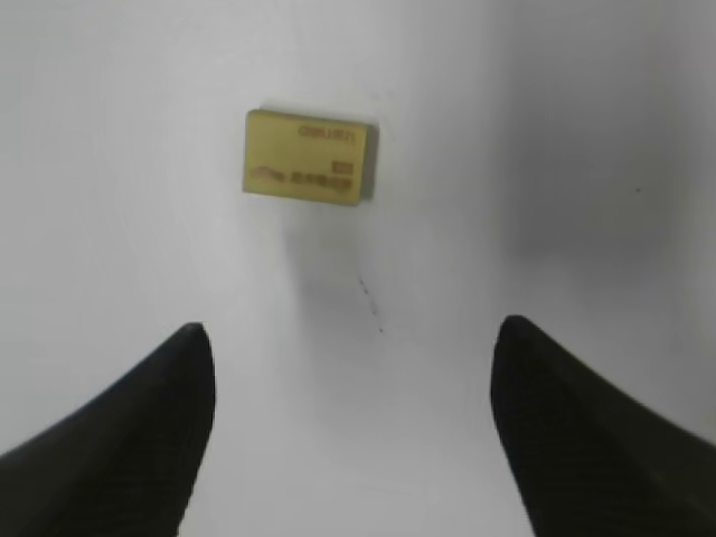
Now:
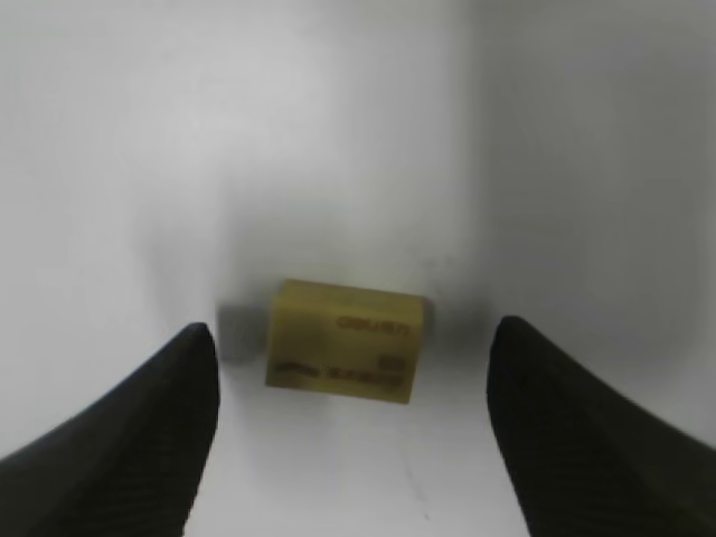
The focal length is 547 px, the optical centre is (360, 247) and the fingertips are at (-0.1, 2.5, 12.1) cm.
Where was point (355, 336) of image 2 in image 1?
[312, 142]
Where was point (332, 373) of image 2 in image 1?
[295, 177]
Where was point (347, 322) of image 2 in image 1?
[306, 130]
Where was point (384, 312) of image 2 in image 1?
[335, 125]
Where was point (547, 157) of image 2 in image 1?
out of view
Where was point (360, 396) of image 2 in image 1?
[318, 197]
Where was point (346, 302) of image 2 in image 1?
[305, 118]
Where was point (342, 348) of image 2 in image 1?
[302, 153]
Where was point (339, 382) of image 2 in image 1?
[301, 186]
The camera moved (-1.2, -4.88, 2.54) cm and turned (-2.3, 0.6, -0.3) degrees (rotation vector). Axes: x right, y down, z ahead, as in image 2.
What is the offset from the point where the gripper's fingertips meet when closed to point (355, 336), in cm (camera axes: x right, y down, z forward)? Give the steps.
Match in image 1: (312, 142)
Lens distortion: small
Corrected for the turn = (312, 142) rotated by (2.3, -0.6, 0.3) degrees = (306, 119)
Parallax in y = 119 - 336 = -217 px
Pixels from centre = 119 - 247 = -128 px
Depth = (focal length · move down - pixels from centre · move ahead) / parallax = (547 · (-4.88) - (-128) · 2.54) / (-217) = (-2669.36 - (-325.12)) / (-217) = -2344.24 / (-217) = 10.8 cm
Right of the camera = (x - centre x) · depth / focal length = (355 - 360) · 10.8 / 547 = -0.1 cm
Down from the camera = (y - centre y) · depth / focal length = (336 - 247) · 10.8 / 547 = 1.8 cm
From the fingertips = (right, down, depth) - fingertips = (-0.1, 1.8, 10.8) - (-0.1, 2.5, 12.1) = (0.0, -0.7, -1.3) cm
Between the fingers? maybe
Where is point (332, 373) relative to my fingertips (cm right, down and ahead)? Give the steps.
Match in image 1: (295, 177)
Lens distortion: small
Corrected for the turn = (295, 177) rotated by (2.3, -0.6, 0.3) degrees = (289, 154)
Parallax in y = 154 - 373 = -219 px
Pixels from centre = 154 - 247 = -93 px
Depth = (focal length · move down - pixels from centre · move ahead) / parallax = (547 · (-4.88) - (-93) · 2.54) / (-219) = (-2669.36 - (-236.22)) / (-219) = -2433.14 / (-219) = 11.1 cm
Right of the camera = (x - centre x) · depth / focal length = (332 - 360) · 11.1 / 547 = -0.6 cm
Down from the camera = (y - centre y) · depth / focal length = (373 - 247) · 11.1 / 547 = 2.6 cm
From the fingertips = (right, down, depth) - fingertips = (-0.6, 2.6, 11.1) - (-0.1, 2.5, 12.1) = (-0.5, 0.1, -1.0) cm
Between the fingers? yes
